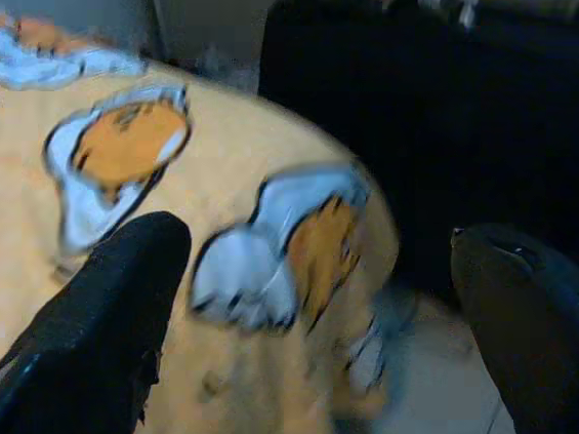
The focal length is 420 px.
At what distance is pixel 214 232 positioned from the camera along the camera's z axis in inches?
12.58

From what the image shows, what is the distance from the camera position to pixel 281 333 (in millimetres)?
322

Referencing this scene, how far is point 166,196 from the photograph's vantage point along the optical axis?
0.33 metres

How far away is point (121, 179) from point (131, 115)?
0.316ft

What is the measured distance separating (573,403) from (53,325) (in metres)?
0.08

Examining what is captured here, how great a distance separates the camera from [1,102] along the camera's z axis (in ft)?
1.46

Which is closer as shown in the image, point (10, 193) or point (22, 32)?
point (10, 193)

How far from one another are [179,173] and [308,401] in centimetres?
21.8

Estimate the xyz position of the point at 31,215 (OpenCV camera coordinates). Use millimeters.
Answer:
(-193, -1, 315)

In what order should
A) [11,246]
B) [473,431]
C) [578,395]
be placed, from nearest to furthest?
[578,395] → [11,246] → [473,431]

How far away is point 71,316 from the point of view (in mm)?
62

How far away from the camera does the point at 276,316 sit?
32.2cm

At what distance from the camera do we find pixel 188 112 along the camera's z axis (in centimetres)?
41.2

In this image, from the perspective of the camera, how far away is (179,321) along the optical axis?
28.5cm

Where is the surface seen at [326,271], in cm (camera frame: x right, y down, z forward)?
(3.2, 4.7, 36.8)

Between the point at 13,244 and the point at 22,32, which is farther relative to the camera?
the point at 22,32

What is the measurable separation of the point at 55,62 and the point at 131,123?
0.696 feet

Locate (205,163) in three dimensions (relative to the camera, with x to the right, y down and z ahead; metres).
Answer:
(-0.072, -0.045, 0.360)

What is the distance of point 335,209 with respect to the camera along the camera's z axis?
0.38 metres

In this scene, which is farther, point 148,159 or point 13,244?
point 148,159

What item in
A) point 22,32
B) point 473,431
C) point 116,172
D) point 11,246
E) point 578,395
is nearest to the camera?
point 578,395

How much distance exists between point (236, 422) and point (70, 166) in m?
0.24

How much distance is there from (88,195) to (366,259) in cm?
26.0
